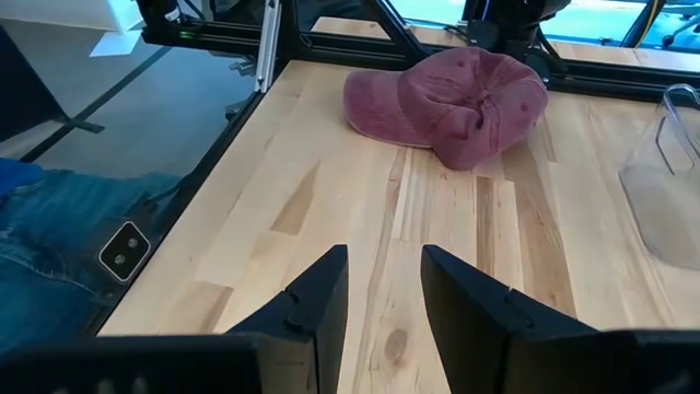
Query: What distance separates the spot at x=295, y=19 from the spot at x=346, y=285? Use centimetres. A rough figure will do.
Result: 55 centimetres
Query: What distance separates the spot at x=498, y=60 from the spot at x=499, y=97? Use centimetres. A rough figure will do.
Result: 7 centimetres
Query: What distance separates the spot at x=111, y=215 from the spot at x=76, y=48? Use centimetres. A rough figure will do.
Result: 261 centimetres
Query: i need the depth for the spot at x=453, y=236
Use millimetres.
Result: 367 millimetres
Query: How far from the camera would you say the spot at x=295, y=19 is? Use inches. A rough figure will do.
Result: 22 inches
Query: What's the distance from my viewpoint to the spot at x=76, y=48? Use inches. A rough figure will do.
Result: 93 inches
